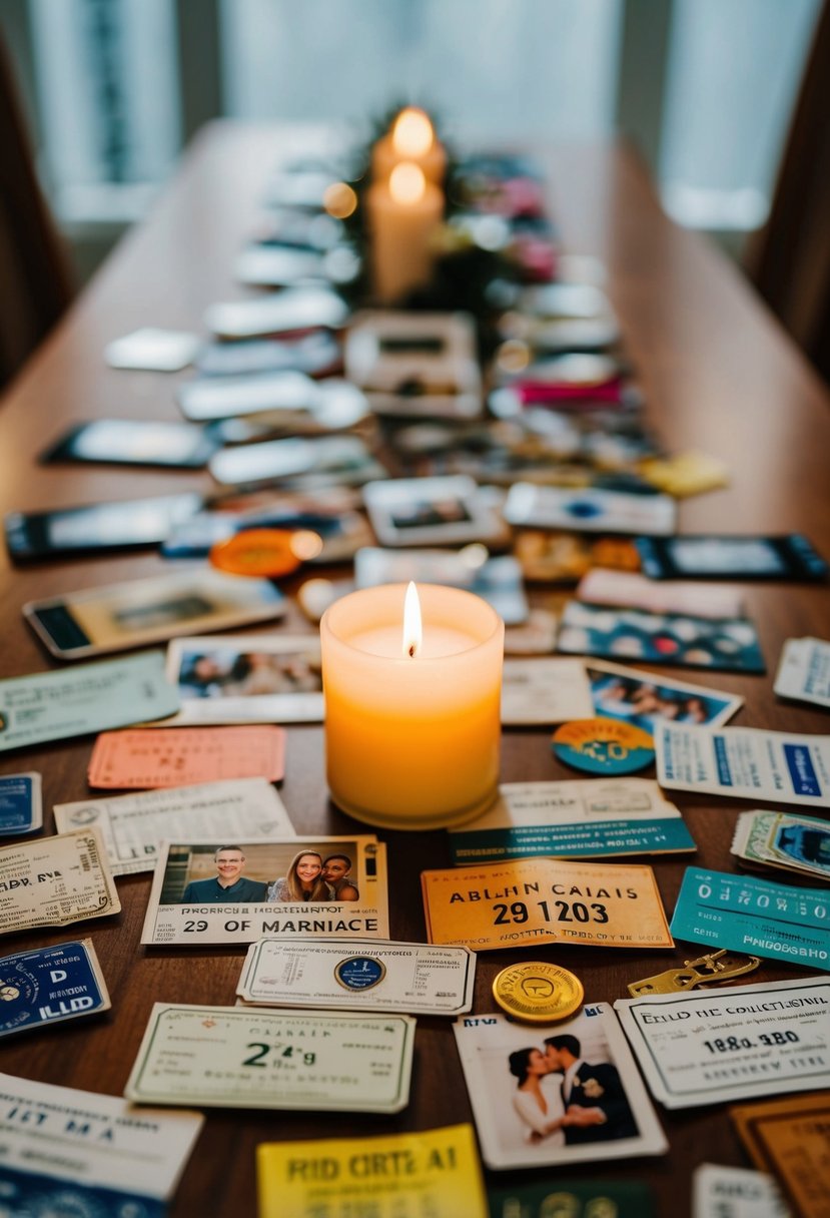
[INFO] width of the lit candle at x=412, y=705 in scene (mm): 67
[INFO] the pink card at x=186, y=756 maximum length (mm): 82
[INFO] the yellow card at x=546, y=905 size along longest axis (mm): 89
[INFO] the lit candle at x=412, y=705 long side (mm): 95
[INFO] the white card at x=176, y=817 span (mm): 90
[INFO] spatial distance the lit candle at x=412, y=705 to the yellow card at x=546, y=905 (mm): 91
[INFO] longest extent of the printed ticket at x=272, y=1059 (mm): 92
